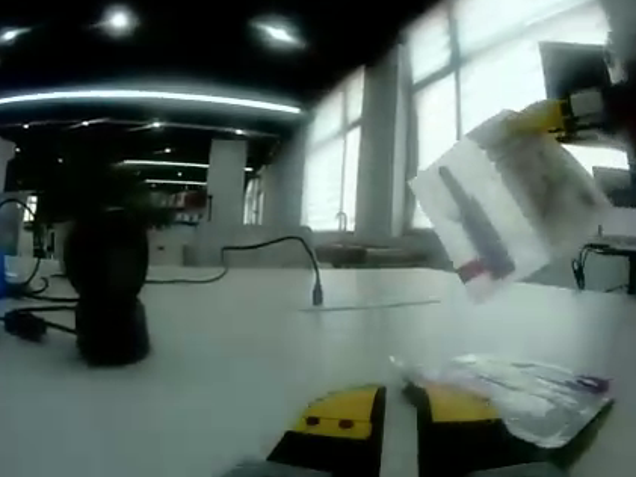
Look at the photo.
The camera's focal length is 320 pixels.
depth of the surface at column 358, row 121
Somewhere near 3.108 metres.

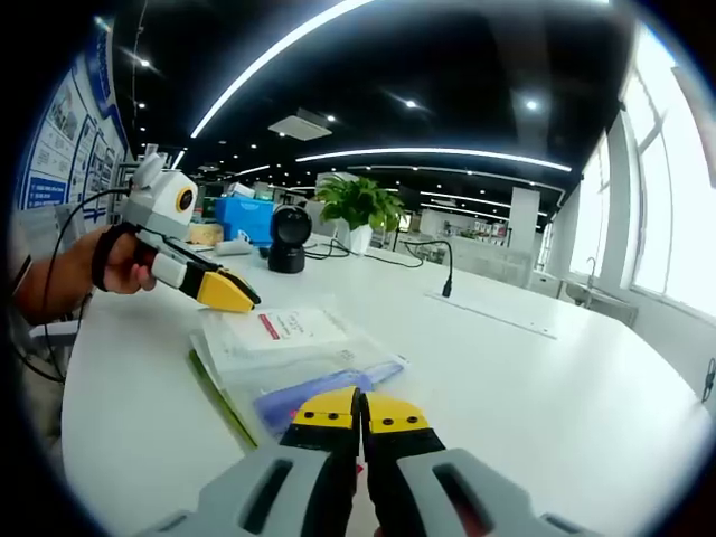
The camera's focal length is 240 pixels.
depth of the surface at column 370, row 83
Somewhere near 2.384 metres.

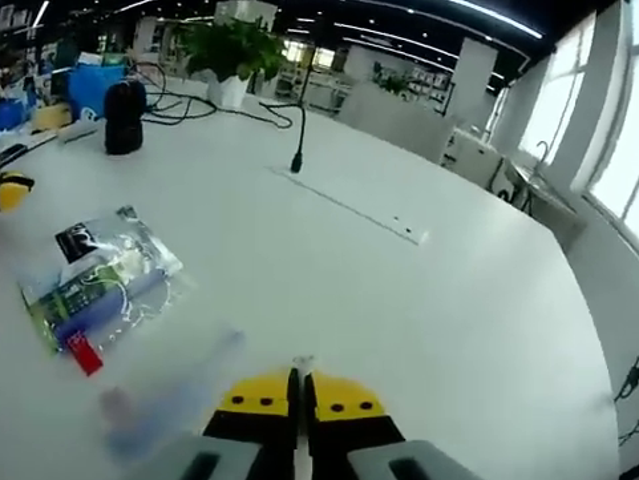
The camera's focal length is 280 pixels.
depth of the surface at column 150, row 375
Somewhere near 0.161 metres.

